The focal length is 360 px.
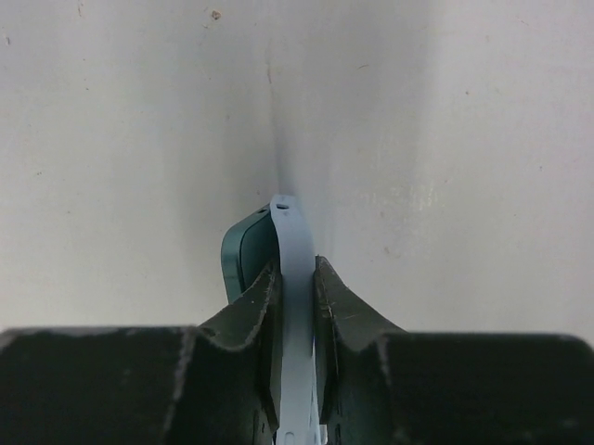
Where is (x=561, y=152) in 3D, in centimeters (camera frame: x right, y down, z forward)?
(13.2, -3.7, 18.3)

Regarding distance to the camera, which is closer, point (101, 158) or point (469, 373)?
point (469, 373)

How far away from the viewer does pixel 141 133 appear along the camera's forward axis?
18.8 centimetres

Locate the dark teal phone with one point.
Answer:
[239,255]

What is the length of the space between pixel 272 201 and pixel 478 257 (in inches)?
4.61

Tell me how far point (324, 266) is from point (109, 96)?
5.65 inches

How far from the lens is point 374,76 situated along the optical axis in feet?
0.58

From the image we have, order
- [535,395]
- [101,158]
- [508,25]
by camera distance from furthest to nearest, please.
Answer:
[101,158], [508,25], [535,395]

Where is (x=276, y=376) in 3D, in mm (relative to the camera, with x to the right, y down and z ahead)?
(-7, 45, 106)

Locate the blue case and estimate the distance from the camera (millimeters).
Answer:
(296, 250), 142 millimeters

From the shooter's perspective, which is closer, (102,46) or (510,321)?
(102,46)

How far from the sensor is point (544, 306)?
20.4cm

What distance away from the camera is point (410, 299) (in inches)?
8.12

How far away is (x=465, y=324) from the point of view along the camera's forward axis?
0.21 m

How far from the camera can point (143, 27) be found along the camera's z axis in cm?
17.6

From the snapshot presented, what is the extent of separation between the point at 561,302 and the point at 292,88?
19.0cm

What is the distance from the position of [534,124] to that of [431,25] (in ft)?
0.23

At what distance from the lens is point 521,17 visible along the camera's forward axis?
0.17 m

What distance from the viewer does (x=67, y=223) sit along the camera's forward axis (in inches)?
7.94
